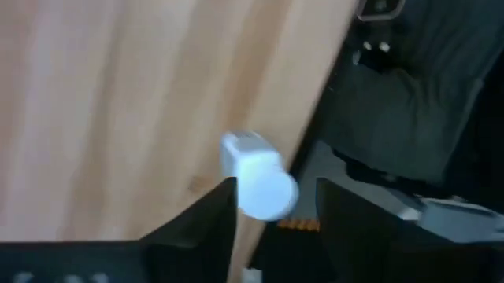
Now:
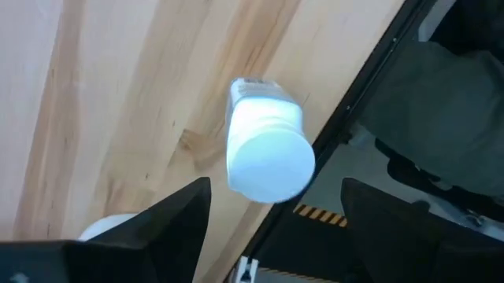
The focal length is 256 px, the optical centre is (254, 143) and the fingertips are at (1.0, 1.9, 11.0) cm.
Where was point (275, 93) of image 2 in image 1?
[260, 146]
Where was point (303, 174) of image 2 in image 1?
[285, 197]
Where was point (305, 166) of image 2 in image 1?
[286, 192]
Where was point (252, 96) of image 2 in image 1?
[246, 150]
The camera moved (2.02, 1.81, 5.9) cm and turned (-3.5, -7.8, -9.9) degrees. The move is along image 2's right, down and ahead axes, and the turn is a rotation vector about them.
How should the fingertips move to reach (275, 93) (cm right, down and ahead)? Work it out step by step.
Match in image 1: (260, 146)
Lens distortion: small
With the camera's turn undone = (260, 146) rotated by (3.5, 7.8, 9.9) degrees = (296, 134)
Disparity in y = 134 - 93 = 41 px
Pixels from centre = 134 - 143 = -9 px
Depth = (focal length * move down - pixels from centre * move ahead) / disparity = (256 * 1.81 - (-9) * 5.9) / 41 = (463.36 - (-53.1)) / 41 = 516.46 / 41 = 12.6 cm
Right of the camera = (x - centre x) * depth / focal length = (275 - 254) * 12.6 / 256 = 1.0 cm
Down from the camera = (y - centre y) * depth / focal length = (93 - 143) * 12.6 / 256 = -2.5 cm
Offset = (right, down, depth) - fingertips = (1.0, -2.5, 12.6) - (1.0, 1.9, 11.0) = (0.0, -4.4, 1.6) cm
Would closing now pinch that exact spot? no
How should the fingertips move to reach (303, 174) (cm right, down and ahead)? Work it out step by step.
Match in image 1: (285, 197)
Lens distortion: small
With the camera's turn undone = (285, 197) rotated by (3.5, 7.8, 9.9) degrees = (312, 190)
Disparity in y = 190 - 174 = 16 px
Pixels from centre = 190 - 143 = 47 px
Depth = (focal length * move down - pixels from centre * move ahead) / disparity = (256 * 1.81 - 47 * 5.9) / 16 = (463.36 - 277.3) / 16 = 186.06 / 16 = 11.6 cm
Right of the camera = (x - centre x) * depth / focal length = (303 - 254) * 11.6 / 256 = 2.2 cm
Down from the camera = (y - centre y) * depth / focal length = (174 - 143) * 11.6 / 256 = 1.4 cm
Offset = (right, down, depth) - fingertips = (2.2, 1.4, 11.6) - (1.0, 1.9, 11.0) = (1.2, -0.5, 0.6) cm
Would closing now pinch that exact spot? maybe
